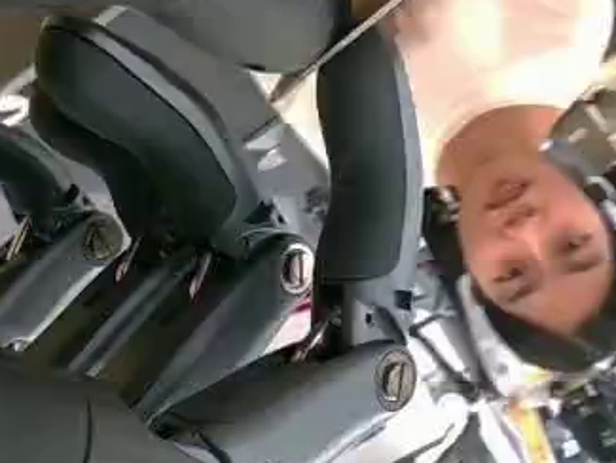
Input: What depth would a depth sensor at the camera report for point (241, 198)?
A) 622 mm B) 302 mm C) 146 mm
Output: C
Input: between point (472, 61) and point (535, 410) which is further from camera
A) point (535, 410) B) point (472, 61)
Output: A
Input: Point (476, 4) to point (563, 8), how far?
A) 55 mm B) 33 mm C) 154 mm D) 92 mm
Output: D
Input: Compute the depth of point (476, 4) in camera coordinates.
A) 485 mm B) 864 mm
Output: B
Input: Find the distance between point (573, 279) and the camera.
A) 773 mm B) 354 mm C) 523 mm
Output: A
Input: distance camera point (563, 8)
A) 852 mm B) 455 mm C) 2985 mm D) 1595 mm
Output: A
